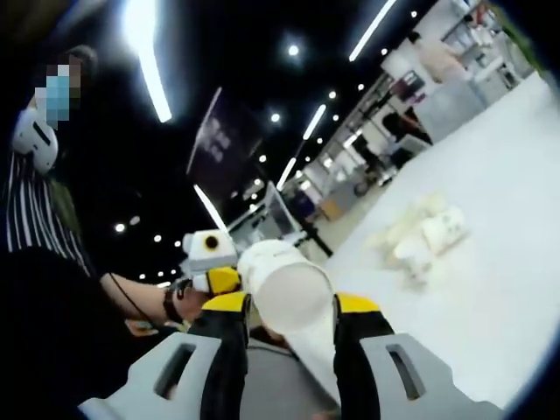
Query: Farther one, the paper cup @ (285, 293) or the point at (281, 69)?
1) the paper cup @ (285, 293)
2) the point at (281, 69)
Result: 2)
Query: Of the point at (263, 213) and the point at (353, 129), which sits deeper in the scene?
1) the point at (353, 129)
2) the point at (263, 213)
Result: 2)
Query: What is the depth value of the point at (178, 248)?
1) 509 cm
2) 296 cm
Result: 1)
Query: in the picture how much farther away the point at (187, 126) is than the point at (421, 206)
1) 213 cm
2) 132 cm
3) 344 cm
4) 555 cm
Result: 1)
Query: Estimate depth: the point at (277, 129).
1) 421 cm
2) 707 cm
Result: 1)
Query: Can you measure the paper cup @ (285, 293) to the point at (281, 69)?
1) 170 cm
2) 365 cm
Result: 2)
